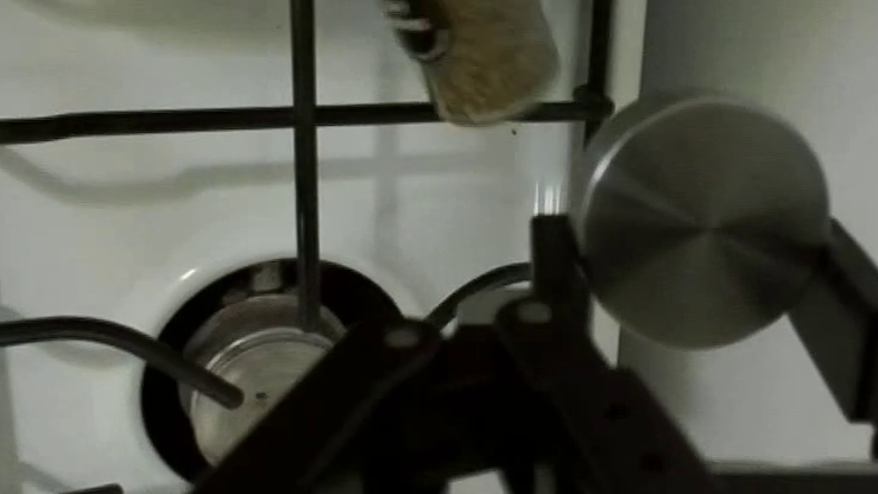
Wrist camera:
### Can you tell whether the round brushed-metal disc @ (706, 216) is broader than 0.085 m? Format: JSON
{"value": false}

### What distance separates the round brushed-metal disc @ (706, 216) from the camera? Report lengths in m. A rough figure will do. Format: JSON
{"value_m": 0.15}

